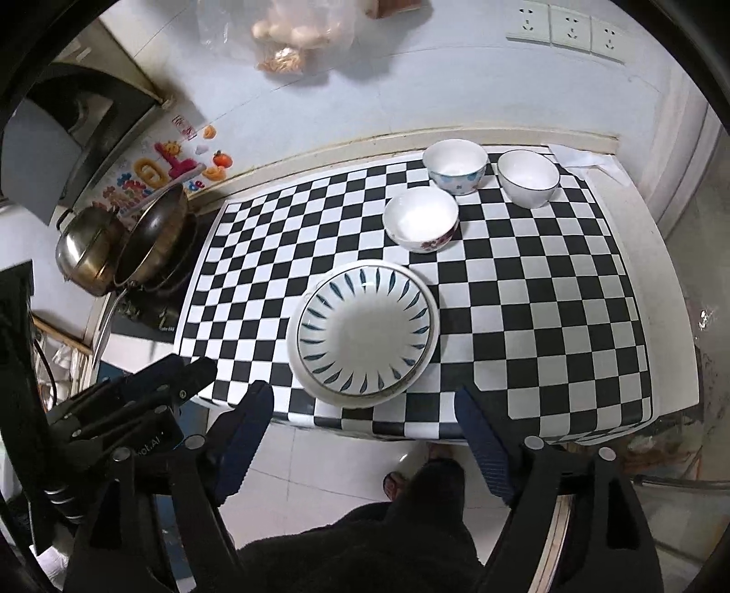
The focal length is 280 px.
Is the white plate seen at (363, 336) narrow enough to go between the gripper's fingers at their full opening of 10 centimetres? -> nope
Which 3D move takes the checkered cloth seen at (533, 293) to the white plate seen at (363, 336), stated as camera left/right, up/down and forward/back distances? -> left: 23.4 centimetres / down: 5.8 centimetres / forward: 3.4 centimetres
